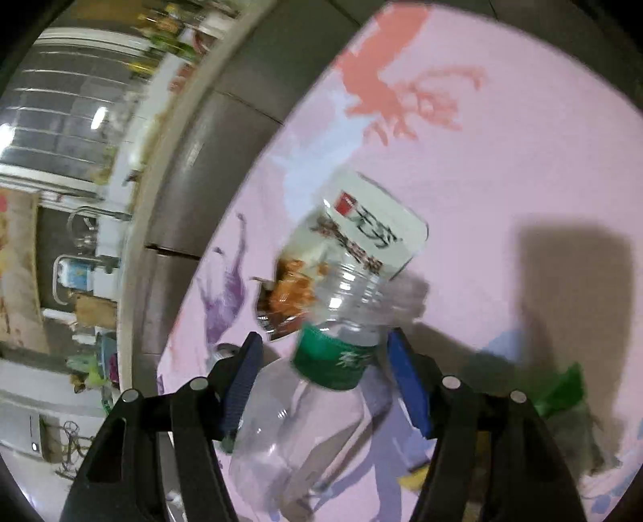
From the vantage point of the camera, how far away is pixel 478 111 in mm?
103

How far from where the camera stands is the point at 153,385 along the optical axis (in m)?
0.70

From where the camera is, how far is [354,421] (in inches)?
5.62

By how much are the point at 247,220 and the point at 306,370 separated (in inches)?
7.97

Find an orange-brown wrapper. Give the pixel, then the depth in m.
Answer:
[289, 293], 0.161 m

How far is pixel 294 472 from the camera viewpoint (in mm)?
174

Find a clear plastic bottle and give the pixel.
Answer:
[314, 410]

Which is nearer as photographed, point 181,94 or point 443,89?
point 443,89

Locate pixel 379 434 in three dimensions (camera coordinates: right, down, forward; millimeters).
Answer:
(35, 101, 129)

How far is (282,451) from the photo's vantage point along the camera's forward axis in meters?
0.19

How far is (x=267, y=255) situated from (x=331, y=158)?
10.5 cm

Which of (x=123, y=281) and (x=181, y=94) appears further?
(x=123, y=281)

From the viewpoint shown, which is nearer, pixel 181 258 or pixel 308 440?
pixel 308 440

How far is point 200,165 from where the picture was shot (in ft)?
1.47

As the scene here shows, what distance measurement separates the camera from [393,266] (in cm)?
13.9

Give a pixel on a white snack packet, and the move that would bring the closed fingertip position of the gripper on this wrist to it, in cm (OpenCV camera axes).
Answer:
[374,229], offset (3.0, -6.4, 2.0)

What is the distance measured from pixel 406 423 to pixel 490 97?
0.669ft

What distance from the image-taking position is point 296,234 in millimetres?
175

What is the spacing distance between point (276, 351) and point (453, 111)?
228mm

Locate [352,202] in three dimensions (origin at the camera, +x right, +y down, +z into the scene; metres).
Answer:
(0.019, -0.049, 0.163)
